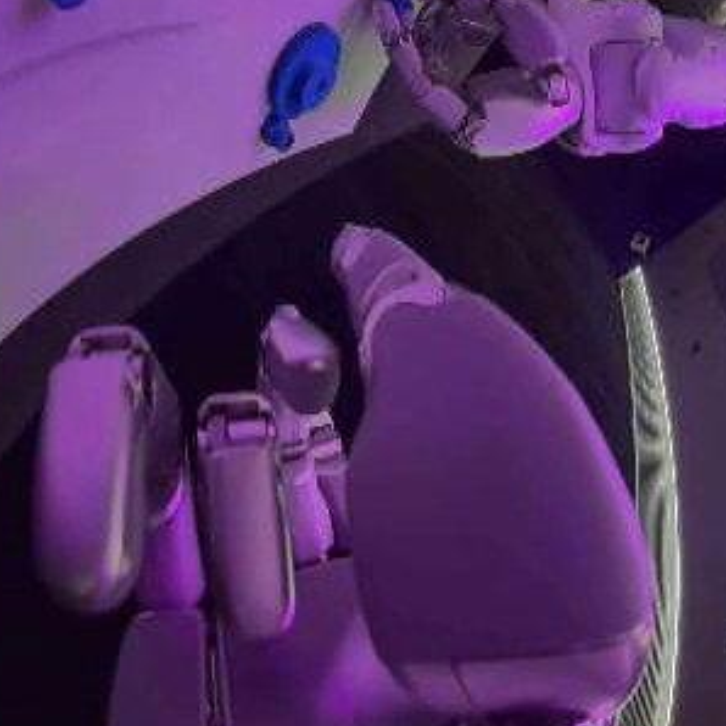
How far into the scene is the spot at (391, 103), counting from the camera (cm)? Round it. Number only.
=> 39
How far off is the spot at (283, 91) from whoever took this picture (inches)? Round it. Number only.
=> 7
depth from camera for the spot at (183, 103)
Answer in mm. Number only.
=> 139
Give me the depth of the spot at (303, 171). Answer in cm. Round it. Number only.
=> 34
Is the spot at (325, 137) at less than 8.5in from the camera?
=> No.
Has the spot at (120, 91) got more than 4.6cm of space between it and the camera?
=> Yes.
